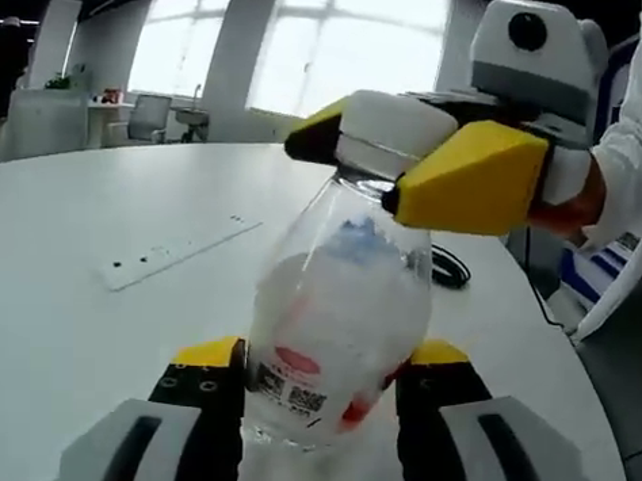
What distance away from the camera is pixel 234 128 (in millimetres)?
2674

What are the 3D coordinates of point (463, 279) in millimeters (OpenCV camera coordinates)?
(234, 69, 426)

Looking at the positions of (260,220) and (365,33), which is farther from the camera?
(365,33)

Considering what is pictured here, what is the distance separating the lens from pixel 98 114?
7.313 feet

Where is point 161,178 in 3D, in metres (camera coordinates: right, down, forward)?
(-0.345, -0.128, 0.539)

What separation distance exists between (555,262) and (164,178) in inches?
63.98

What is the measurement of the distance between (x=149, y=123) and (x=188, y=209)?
8.651 feet

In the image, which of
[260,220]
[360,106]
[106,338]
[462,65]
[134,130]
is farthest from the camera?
[134,130]

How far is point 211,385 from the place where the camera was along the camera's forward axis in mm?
76

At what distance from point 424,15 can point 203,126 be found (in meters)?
2.475

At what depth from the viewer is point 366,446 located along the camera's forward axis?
15.9 cm

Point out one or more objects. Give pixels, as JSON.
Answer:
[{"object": "tabletop", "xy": [41, 325]}, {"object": "clear bottle", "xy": [332, 325]}]

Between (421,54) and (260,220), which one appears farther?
(421,54)

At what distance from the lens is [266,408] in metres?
0.092

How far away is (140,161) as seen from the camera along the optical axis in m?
0.612

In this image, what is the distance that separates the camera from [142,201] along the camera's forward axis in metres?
0.412

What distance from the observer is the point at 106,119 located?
2300 millimetres

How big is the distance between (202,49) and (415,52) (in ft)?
7.953
